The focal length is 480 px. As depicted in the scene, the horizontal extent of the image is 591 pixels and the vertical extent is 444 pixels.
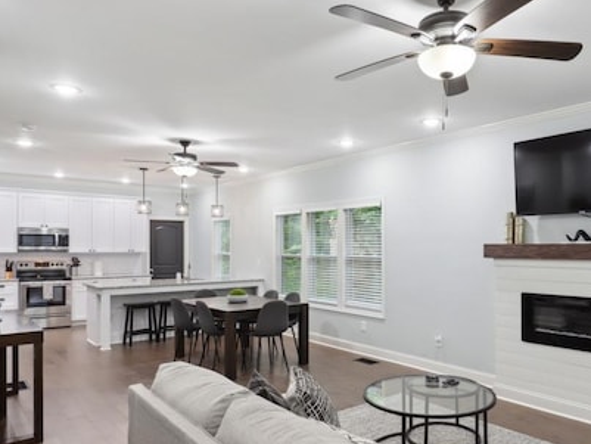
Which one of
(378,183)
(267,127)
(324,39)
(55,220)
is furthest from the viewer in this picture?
(55,220)

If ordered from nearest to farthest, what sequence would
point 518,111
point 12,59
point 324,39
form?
point 324,39 < point 12,59 < point 518,111

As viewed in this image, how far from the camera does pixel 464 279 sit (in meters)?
4.90

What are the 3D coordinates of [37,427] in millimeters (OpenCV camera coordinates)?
(-1849, 1499, 3736)

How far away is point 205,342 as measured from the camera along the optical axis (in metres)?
6.36

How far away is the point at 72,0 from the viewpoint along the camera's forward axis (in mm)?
2646

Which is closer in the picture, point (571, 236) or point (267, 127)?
point (571, 236)

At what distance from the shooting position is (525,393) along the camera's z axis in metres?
4.06

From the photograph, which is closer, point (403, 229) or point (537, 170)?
point (537, 170)

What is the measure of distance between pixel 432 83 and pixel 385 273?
289cm

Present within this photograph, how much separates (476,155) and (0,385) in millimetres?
4811

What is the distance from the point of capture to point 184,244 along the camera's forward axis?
421 inches

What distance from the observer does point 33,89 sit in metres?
4.15

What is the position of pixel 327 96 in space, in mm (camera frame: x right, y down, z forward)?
(285, -1038, 4016)

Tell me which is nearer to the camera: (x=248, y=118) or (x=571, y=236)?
(x=571, y=236)

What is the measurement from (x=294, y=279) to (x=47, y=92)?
4481 mm

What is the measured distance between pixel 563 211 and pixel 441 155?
64.2 inches

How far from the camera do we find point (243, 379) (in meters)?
5.26

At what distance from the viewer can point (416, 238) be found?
5498 millimetres

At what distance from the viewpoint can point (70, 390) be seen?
16.5ft

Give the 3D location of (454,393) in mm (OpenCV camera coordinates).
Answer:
(1063, 1142, 3032)

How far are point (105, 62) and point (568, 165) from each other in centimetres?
370

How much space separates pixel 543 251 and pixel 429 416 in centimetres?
210
